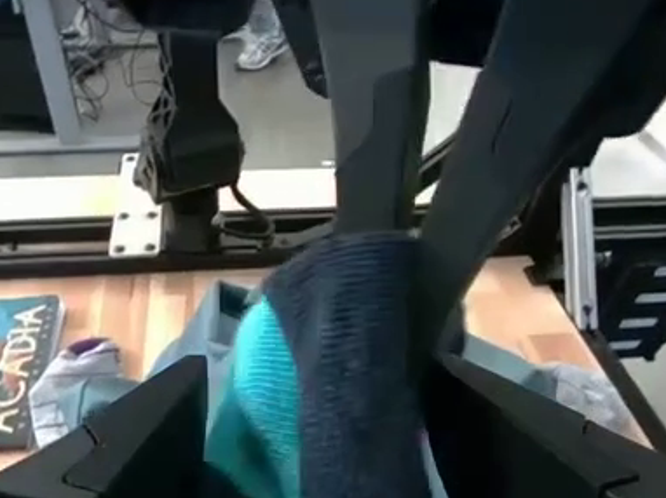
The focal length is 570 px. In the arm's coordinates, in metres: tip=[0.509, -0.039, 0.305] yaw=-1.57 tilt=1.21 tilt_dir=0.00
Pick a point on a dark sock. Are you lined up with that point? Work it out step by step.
Dark sock: at (349, 378)
Spot straight below the gripper: (317, 376)
Offset right in the image ≈ 0.003 m
Offset up in the image ≈ -0.016 m
Image right, in the arm's axes = (cos(yaw), sin(yaw)) = (cos(-1.57), sin(-1.57)) = (0.001, -1.000)
Image up, in the arm's axes = (-sin(yaw), cos(yaw)) = (1.000, 0.001)
Move = offset right * image right + offset up * image up = 0.003 * (0.001, -1.000) + (-0.016) * (1.000, 0.001) = (-0.016, -0.003) m
Target = tip + move = (0.509, -0.039) + (-0.016, -0.003) = (0.493, -0.042) m
Length of the move = sqrt((-0.016)^2 + (-0.003)^2) = 0.016 m
Lined up (within 0.02 m)? 0.016 < 0.02, so yes
